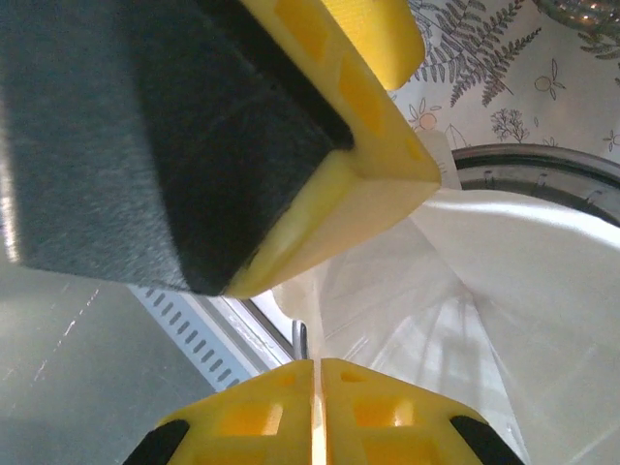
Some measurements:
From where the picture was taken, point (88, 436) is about 39.6 centimeters away.
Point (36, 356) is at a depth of 40.4 centimeters.
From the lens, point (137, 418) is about 36.9 centimeters away.
